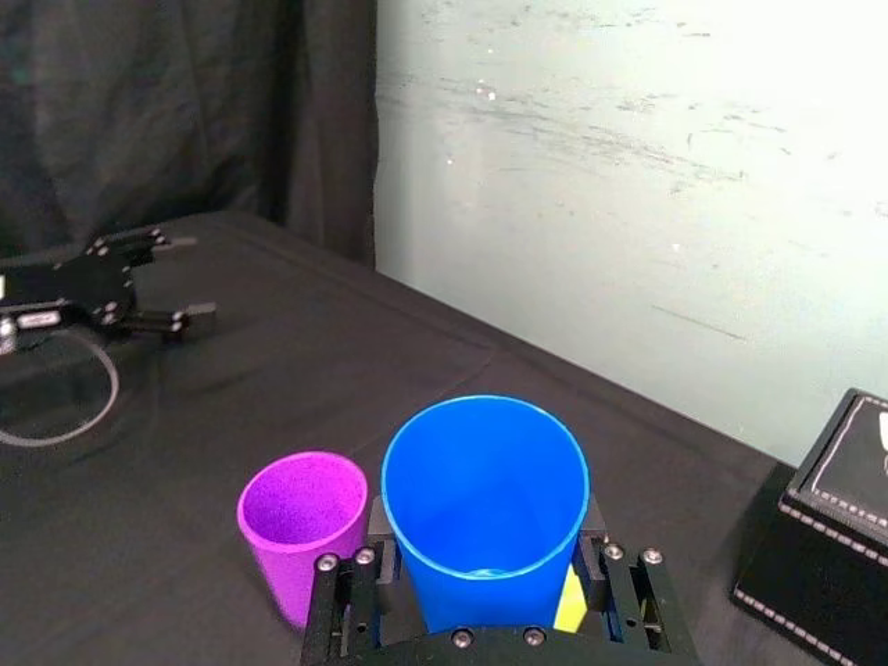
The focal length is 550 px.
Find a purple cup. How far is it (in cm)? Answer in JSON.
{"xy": [301, 527], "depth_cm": 32.4}
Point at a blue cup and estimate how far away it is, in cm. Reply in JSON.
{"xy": [484, 507], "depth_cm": 19.8}
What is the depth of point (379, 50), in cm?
92.3
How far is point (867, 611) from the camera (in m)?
0.263
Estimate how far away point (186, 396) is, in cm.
47.4
